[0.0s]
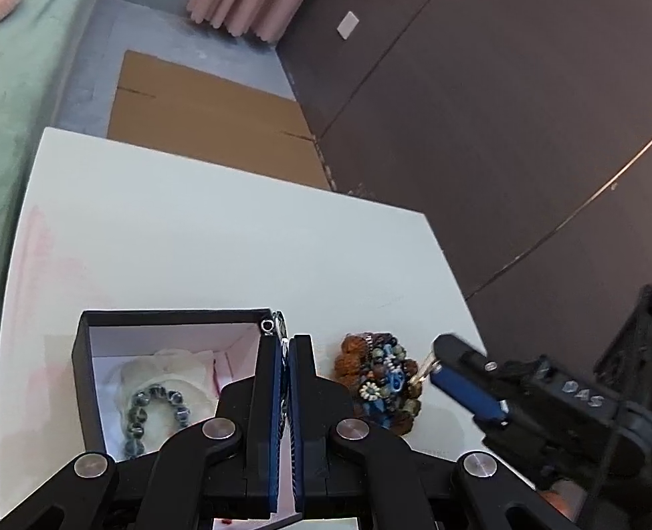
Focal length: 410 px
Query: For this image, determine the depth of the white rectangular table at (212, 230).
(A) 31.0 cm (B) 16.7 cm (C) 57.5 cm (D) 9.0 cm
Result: (A) 31.0 cm
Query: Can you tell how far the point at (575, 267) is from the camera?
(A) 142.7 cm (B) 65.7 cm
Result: (B) 65.7 cm
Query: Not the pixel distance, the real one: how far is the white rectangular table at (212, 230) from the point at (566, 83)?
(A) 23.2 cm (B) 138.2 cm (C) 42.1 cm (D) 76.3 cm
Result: (D) 76.3 cm
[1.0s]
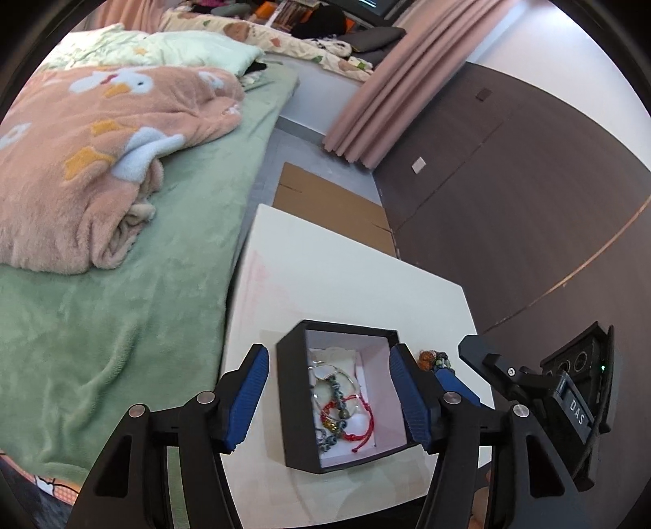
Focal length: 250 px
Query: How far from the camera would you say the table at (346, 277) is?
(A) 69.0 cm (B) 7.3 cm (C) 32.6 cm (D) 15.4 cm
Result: (C) 32.6 cm
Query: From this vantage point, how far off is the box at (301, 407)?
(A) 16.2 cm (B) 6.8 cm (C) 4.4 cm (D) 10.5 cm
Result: (A) 16.2 cm
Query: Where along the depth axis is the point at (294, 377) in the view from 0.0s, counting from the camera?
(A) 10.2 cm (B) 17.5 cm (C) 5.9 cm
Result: (A) 10.2 cm
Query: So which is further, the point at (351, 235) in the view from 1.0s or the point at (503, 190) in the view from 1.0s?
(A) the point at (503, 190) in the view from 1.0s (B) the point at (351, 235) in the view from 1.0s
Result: (B) the point at (351, 235) in the view from 1.0s
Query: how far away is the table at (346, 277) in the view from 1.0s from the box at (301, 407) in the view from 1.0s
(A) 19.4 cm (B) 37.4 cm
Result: (A) 19.4 cm
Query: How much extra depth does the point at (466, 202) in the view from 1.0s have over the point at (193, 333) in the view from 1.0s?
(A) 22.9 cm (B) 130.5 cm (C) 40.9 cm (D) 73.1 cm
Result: (D) 73.1 cm
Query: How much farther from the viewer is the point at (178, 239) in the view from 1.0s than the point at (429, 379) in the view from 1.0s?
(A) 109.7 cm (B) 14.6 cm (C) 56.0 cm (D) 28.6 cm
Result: (B) 14.6 cm
